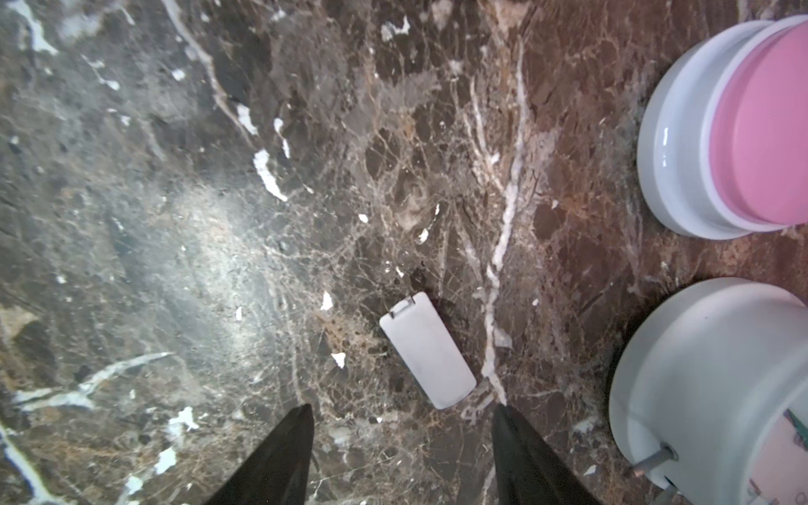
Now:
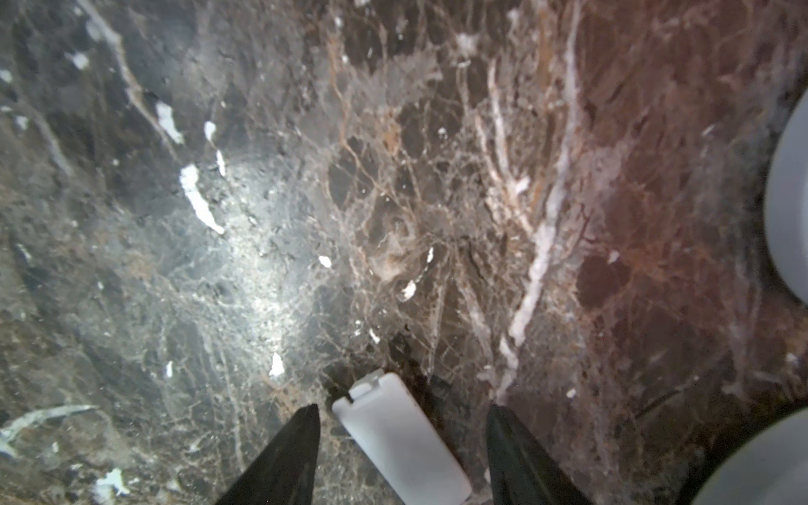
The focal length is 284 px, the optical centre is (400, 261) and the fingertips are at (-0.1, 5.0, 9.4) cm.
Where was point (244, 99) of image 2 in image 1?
[305, 102]
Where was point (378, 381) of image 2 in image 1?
[412, 299]
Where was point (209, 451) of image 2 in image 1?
[270, 380]
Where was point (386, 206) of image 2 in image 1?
[406, 176]
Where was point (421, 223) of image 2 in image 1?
[430, 187]
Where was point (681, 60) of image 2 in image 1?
[583, 78]
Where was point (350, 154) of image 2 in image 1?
[381, 140]
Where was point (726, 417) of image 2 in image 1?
[631, 309]
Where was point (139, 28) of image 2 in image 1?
[226, 52]
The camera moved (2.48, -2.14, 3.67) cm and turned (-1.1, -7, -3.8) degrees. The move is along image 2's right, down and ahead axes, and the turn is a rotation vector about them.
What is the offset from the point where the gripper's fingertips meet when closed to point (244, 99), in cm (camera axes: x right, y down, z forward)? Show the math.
Same point in image 1: (305, 102)
Lens distortion: small
Without the rotation = (305, 102) rotated by (1.1, 7, 3.8) degrees = (352, 95)
Disparity in x = 352 - 244 = 108 px
Pixels from centre = 352 - 400 = -48 px
Depth = (focal length * move right - pixels from centre * move ahead) / disparity = (284 * 2.48 - (-48) * 3.67) / 108 = (704.32 - (-176.16)) / 108 = 880.48 / 108 = 8.2 cm
Right of the camera ≈ -4.5 cm
Down from the camera ≈ -4.4 cm
Offset = (right, down, depth) - fingertips = (-4.5, -4.4, 8.2) - (-0.1, 5.0, 9.4) = (-4.4, -9.4, -1.2) cm
Would the fingertips close on that exact spot? no
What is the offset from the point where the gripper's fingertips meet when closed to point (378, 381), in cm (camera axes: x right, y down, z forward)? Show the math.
Same point in image 1: (412, 299)
Lens distortion: small
Without the rotation = (412, 299) rotated by (1.1, 7, 3.8) degrees = (445, 296)
Disparity in y = 296 - 381 = -85 px
Pixels from centre = 296 - 261 = 35 px
Depth = (focal length * move down - pixels from centre * move ahead) / disparity = (284 * (-2.14) - 35 * 3.67) / (-85) = (-607.76 - 128.45) / (-85) = -736.21 / (-85) = 8.7 cm
Right of the camera ≈ -0.7 cm
Down from the camera ≈ 3.4 cm
Offset = (right, down, depth) - fingertips = (-0.7, 3.4, 8.7) - (-0.1, 5.0, 9.4) = (-0.6, -1.6, -0.7) cm
Would the fingertips close on that exact spot? maybe
